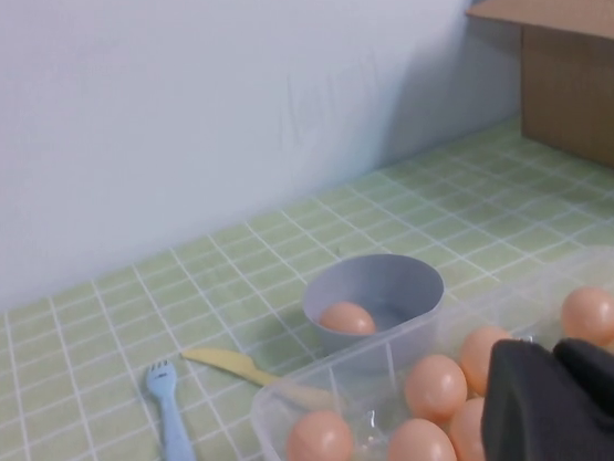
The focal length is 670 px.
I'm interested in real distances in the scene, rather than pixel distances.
Input: For the log: distance between the spot at pixel (0, 49) and the spot at pixel (478, 284)? Tell me briefly.
Output: Best guess: 491 mm.
Input: In the actual world, the spot at pixel (289, 278) is how far from the spot at pixel (19, 107)? Tell me briefly.
Output: Around 313 mm, point to point.
Input: Check the photo: how much farther is the spot at pixel (16, 276) than the spot at pixel (478, 284)? Answer in a sentence.
Output: That's about 107 mm.
Input: The spot at pixel (16, 276) and the spot at pixel (157, 201): distance? Tell me briefly.
Output: Approximately 172 mm.
Input: So how much further back is the spot at pixel (157, 201) than the spot at pixel (10, 116), then? Tell me briefly.
Output: Close to 112 mm.
Input: does the spot at pixel (0, 49) exceed 1000 mm in distance from the camera
Output: no
Input: the depth at the spot at pixel (289, 278)? Tell me briefly.
Output: About 694 mm from the camera.
